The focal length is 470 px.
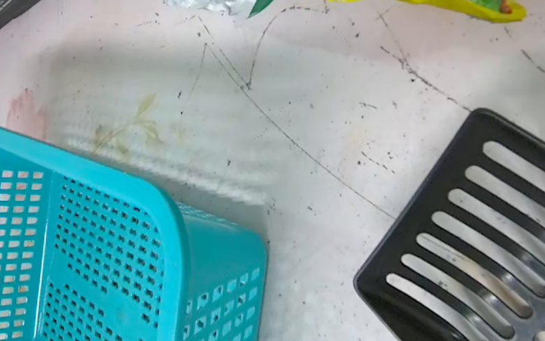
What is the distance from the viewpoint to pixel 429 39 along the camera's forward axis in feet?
0.787

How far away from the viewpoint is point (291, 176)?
0.293 metres

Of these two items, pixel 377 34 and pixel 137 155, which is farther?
pixel 137 155

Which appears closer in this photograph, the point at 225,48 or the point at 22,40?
the point at 225,48

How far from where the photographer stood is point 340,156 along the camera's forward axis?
10.71 inches

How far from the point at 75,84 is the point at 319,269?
319mm

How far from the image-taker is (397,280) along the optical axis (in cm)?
22.3

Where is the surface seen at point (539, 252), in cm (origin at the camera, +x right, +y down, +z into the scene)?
(11.0, 3.0, 20.6)

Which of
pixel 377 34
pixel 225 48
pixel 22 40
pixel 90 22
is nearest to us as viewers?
pixel 377 34

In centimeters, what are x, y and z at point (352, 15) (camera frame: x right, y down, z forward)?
(4.6, -8.4, 26.7)

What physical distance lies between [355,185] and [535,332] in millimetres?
101

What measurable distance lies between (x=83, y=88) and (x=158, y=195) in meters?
0.293

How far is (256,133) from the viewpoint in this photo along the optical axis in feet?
1.023

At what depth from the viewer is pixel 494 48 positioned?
0.723ft

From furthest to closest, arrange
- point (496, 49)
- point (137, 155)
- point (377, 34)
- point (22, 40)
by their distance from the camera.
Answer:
point (22, 40)
point (137, 155)
point (377, 34)
point (496, 49)

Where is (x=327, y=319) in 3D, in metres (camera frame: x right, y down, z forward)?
(0.030, 0.076, 0.278)

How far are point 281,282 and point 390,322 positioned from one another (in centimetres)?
9.3

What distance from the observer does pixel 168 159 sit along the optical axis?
36.7 cm

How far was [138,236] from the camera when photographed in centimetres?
38.5

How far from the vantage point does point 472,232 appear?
21.4cm

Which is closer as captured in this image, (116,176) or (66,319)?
(116,176)

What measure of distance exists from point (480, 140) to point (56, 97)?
43.1 cm

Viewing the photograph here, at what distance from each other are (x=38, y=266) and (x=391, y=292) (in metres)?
0.391
